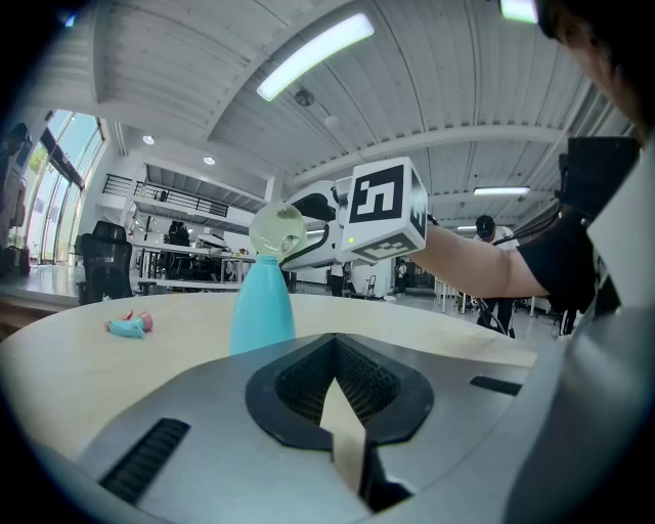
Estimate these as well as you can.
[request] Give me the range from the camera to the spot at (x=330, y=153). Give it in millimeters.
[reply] ~2259 mm.
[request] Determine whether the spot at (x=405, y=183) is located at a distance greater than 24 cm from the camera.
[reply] Nope.
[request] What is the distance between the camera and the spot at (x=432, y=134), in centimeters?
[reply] ~151.1 cm.
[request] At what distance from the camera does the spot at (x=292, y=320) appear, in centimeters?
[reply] ~16.5 cm.
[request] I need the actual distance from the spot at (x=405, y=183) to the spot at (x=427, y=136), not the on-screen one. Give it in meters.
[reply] ~2.520 m.
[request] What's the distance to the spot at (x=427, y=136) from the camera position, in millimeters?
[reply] ~1559 mm.
